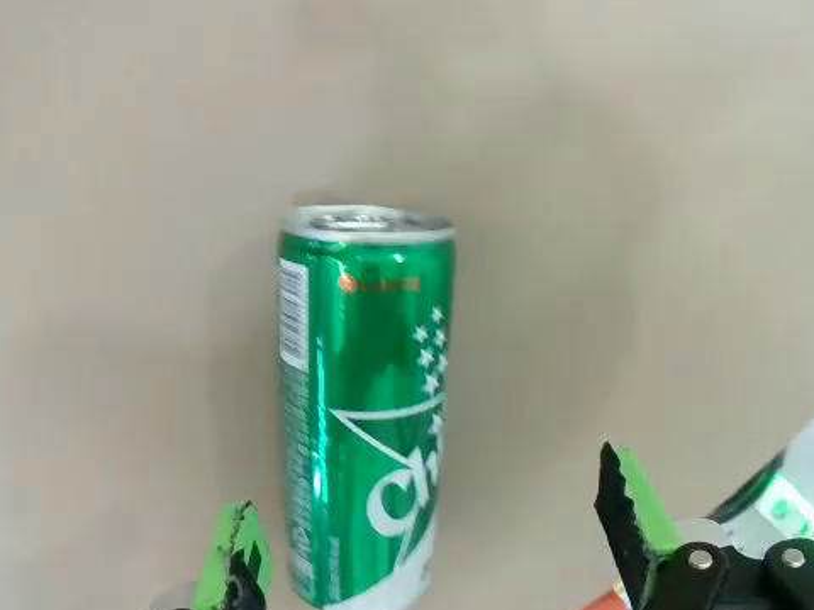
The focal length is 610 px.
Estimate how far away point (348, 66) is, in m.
0.182
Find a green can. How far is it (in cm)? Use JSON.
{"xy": [365, 268], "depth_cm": 15.2}
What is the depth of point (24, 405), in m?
0.205
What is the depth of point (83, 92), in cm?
17.3
